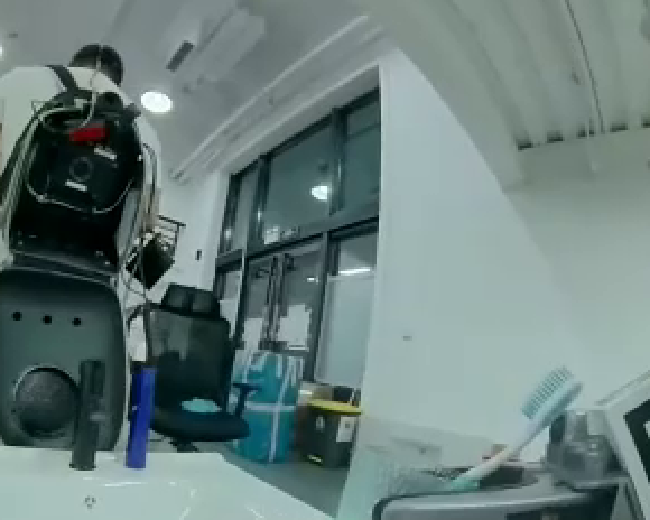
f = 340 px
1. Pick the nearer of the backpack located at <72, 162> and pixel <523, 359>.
backpack located at <72, 162>
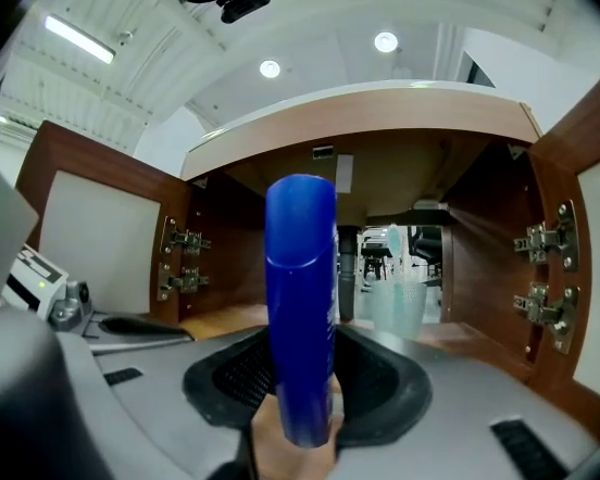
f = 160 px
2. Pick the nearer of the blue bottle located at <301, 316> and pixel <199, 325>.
blue bottle located at <301, 316>
